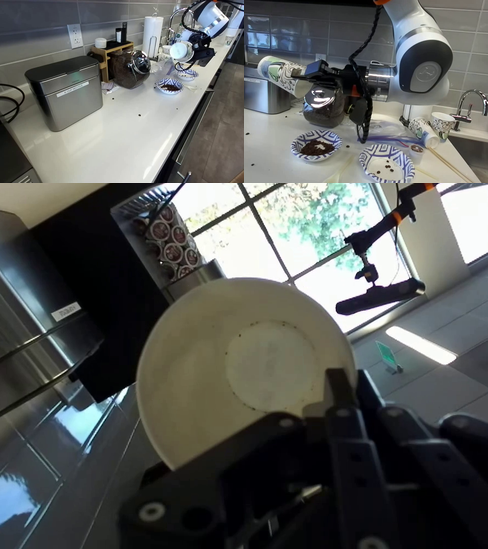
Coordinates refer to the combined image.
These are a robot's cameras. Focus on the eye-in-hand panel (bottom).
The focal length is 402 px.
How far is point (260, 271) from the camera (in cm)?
400.7
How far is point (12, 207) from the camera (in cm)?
54.0
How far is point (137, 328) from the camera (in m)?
0.762
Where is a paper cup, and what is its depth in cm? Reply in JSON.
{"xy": [257, 367], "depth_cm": 20.3}
